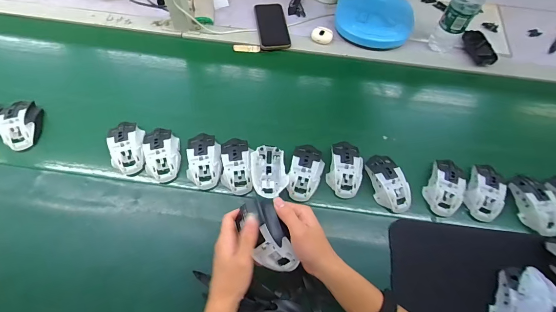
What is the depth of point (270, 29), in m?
0.772
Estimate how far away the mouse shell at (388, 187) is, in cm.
58.6
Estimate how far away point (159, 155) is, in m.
0.575
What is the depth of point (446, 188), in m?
0.572
